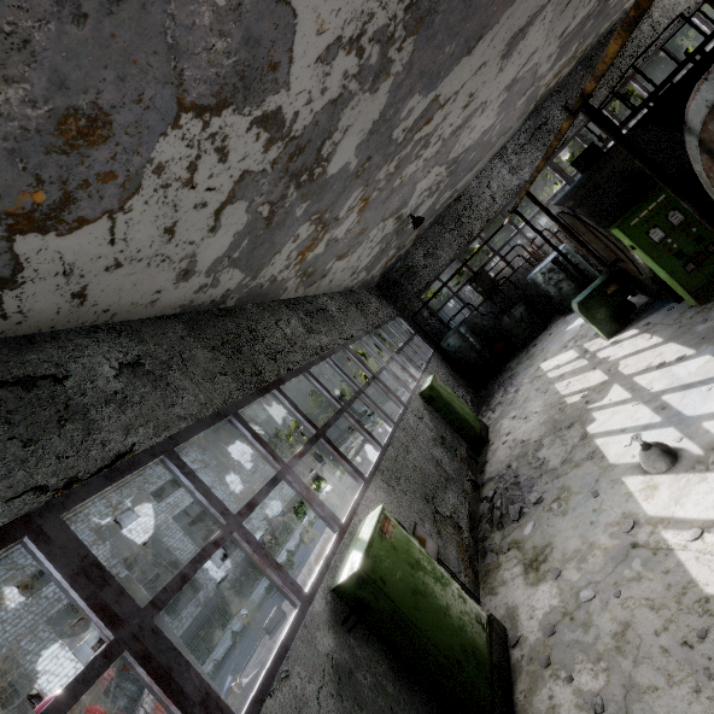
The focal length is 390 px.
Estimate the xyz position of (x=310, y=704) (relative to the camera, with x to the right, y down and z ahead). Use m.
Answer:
(-0.42, 3.17, 3.62)

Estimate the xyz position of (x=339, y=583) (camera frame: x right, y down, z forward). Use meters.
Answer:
(-0.20, 2.62, 4.57)

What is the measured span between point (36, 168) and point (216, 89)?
1.70 m

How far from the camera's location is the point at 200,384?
561 cm

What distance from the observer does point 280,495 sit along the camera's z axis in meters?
38.4

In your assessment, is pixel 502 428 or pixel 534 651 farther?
pixel 502 428

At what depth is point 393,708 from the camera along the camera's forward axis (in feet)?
13.6

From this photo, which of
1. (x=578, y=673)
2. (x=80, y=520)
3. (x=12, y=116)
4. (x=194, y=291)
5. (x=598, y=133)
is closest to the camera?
(x=12, y=116)

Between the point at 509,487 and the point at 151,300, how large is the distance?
7.62 metres

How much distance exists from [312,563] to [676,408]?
15341 millimetres

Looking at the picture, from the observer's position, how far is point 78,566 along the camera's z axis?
3212 mm

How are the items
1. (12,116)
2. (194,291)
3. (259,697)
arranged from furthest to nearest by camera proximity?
(194,291) → (259,697) → (12,116)

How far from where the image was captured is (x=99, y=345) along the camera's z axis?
485 cm

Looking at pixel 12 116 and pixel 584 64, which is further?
pixel 584 64

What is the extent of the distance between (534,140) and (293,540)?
25.7 m

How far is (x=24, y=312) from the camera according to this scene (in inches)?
159

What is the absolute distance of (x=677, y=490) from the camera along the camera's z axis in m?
5.09

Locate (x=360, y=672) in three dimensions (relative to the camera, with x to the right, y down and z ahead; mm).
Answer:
(37, 3321, 4175)

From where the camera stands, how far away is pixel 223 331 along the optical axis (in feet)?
22.9

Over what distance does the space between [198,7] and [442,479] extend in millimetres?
8621

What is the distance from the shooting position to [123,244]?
4.31 metres

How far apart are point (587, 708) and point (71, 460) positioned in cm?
565

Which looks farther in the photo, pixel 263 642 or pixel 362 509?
pixel 263 642
